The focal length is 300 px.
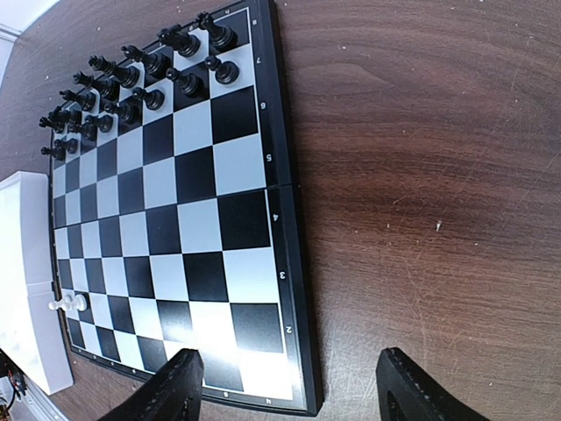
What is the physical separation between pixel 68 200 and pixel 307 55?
0.829 ft

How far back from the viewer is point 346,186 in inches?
6.46

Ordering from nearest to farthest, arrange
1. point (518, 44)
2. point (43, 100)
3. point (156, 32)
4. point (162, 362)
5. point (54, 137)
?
point (518, 44) → point (162, 362) → point (156, 32) → point (54, 137) → point (43, 100)

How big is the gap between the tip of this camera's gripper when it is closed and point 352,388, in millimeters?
97

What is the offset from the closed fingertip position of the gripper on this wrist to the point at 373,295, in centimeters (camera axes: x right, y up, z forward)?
(4.8, 0.6, 6.5)

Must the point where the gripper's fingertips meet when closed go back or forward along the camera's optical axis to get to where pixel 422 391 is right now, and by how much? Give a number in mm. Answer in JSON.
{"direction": "back", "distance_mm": 30}

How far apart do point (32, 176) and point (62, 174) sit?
0.074 meters

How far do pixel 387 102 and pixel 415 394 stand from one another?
0.479 feet

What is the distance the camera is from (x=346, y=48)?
6.47 inches

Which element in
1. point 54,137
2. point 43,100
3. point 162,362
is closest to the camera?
point 162,362

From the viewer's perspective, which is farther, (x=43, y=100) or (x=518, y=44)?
(x=43, y=100)

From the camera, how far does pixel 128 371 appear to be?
0.681 ft

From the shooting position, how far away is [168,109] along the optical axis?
0.192 m

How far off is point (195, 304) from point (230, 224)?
60 millimetres

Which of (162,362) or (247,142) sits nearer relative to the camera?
(247,142)

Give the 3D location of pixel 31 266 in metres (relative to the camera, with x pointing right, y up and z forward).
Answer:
(-0.295, -0.067, 0.254)

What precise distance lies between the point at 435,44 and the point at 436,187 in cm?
8.8

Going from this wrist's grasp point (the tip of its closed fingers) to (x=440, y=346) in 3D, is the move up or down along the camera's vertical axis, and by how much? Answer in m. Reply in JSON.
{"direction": "down", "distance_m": 0.025}

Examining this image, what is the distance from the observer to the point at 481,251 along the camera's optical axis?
0.137 metres

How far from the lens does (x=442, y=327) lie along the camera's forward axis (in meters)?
0.143

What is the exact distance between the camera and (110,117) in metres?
0.213

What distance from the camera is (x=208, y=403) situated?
0.197m

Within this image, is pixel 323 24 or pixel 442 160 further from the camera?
pixel 323 24

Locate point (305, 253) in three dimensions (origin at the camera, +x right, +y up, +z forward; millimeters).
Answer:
(12, -25, 167)

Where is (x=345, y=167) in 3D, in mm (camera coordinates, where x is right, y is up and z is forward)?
(34, 23, 165)

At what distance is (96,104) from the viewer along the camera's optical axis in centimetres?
22.7

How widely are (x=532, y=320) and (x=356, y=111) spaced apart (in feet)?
0.535
